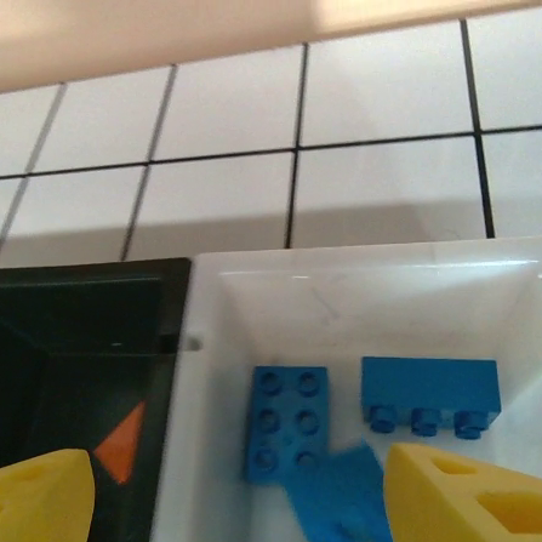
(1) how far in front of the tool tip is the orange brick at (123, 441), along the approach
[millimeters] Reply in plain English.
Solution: The approach depth from the fingertips to the orange brick at (123, 441) is about 83 mm.
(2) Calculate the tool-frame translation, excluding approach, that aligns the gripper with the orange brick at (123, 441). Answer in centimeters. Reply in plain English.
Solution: To line the gripper up with the orange brick at (123, 441) in its own frame, it should move 4.5 cm left and 7.1 cm down.
